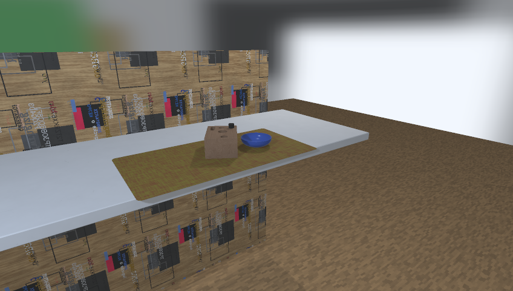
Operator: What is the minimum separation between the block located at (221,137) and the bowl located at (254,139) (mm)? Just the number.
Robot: 13
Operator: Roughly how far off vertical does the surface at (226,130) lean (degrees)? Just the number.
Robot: 83
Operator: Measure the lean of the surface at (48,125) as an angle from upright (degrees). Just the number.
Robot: 0
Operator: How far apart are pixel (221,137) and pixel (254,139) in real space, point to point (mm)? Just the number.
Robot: 177
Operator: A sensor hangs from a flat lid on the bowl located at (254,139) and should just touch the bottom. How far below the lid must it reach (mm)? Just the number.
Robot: 25
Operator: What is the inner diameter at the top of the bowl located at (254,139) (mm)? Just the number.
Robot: 102
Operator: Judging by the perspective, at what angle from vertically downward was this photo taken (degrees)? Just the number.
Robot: 70
